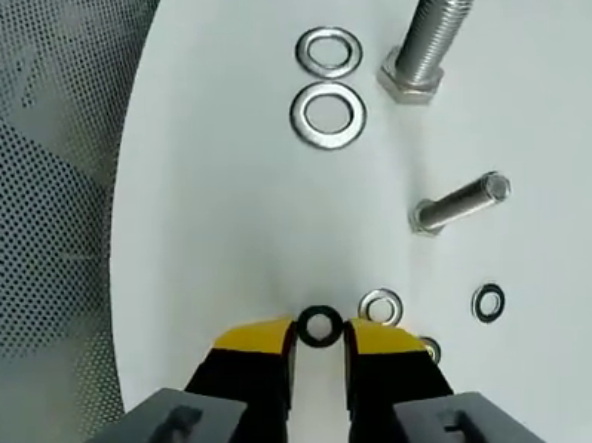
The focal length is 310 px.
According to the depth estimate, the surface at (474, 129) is 14 centimeters from the camera.
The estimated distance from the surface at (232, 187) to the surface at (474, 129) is 13 centimeters.
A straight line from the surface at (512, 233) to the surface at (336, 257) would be 9 centimeters long.
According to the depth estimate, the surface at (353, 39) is 15 centimeters from the camera.
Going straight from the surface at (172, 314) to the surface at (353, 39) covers 17 centimeters.
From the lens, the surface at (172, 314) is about 13 centimeters away.
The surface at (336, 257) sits 13 centimeters from the camera.
